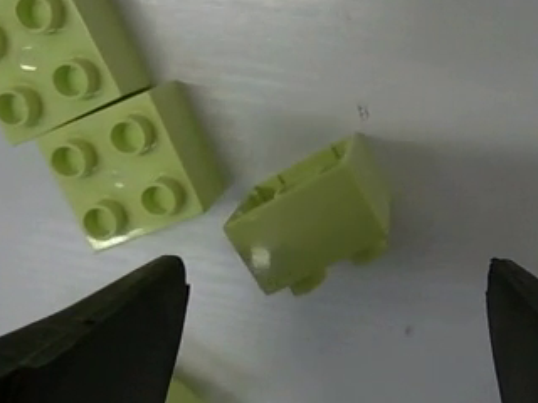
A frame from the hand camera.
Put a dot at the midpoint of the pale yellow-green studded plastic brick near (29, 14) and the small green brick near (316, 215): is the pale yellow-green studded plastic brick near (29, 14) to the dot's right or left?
Left
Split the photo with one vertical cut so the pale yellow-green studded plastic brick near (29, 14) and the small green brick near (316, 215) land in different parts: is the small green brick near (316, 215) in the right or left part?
Right
